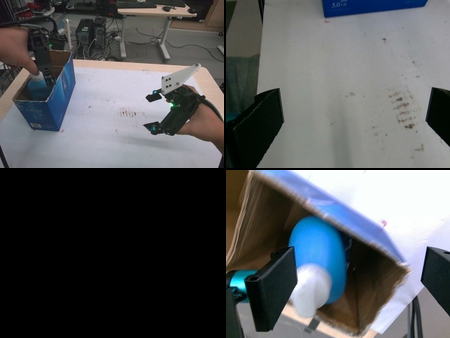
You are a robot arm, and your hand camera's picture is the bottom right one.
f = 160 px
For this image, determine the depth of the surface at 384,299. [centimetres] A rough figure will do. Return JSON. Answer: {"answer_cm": 16}
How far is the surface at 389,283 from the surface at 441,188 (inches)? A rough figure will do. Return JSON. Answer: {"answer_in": 8}
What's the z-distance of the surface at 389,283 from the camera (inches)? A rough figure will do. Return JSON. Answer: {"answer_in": 7}
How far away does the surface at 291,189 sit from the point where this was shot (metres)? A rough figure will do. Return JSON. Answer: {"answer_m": 0.13}
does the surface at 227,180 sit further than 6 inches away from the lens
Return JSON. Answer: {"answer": true}
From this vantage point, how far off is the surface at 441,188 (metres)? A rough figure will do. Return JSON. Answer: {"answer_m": 0.26}
